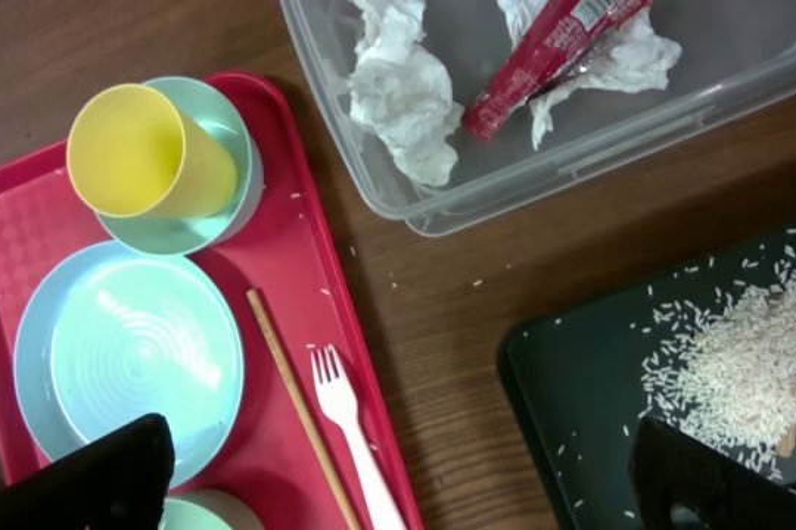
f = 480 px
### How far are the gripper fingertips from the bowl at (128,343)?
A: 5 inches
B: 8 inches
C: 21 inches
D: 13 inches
D

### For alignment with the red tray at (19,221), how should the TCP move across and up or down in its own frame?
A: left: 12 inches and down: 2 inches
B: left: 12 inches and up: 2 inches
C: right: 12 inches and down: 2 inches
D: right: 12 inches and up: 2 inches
A

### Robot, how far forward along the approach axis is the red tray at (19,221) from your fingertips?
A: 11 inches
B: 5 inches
A

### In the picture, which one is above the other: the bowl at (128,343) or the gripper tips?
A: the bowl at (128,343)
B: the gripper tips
A

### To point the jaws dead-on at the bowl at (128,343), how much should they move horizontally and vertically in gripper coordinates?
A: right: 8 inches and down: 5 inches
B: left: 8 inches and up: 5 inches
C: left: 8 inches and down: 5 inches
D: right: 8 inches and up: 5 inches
C

